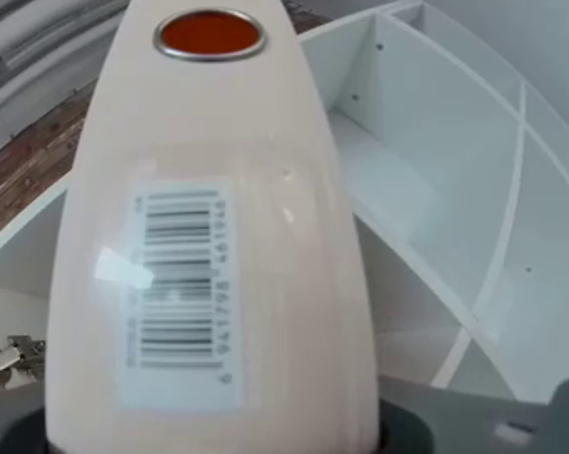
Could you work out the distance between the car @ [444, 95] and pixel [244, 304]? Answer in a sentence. I can't tell, because I don't see any car.
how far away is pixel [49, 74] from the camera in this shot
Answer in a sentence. The photo places pixel [49, 74] at a depth of 0.446 m.
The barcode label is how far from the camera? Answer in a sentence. The barcode label has a depth from the camera of 0.066 m.
